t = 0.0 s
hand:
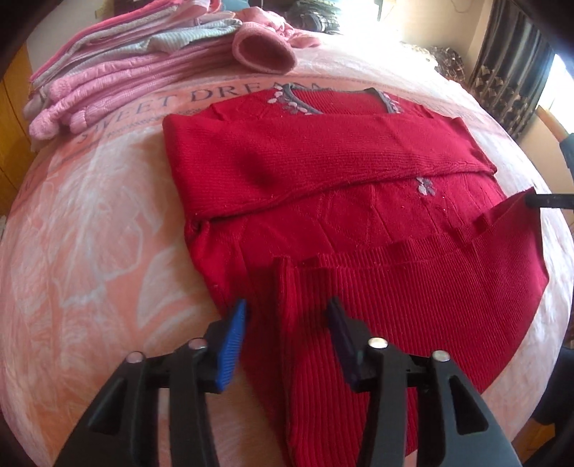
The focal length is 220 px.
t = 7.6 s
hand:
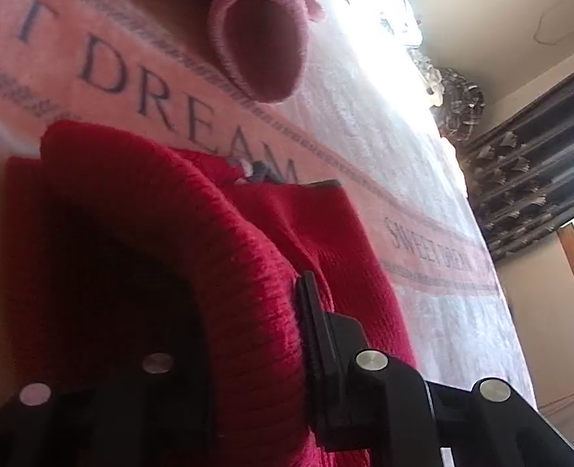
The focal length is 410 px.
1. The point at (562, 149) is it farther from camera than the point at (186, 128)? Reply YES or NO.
YES
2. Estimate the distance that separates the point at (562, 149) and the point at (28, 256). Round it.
304 cm
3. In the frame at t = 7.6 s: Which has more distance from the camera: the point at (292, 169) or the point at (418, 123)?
the point at (418, 123)
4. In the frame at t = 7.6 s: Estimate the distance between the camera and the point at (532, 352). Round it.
228 cm
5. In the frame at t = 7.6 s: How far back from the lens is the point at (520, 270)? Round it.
246 cm
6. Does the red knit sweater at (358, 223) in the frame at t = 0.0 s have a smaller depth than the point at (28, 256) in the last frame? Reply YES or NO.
NO
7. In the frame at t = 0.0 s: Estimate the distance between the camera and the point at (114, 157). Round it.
18 cm
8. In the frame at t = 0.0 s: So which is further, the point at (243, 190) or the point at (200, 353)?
the point at (243, 190)
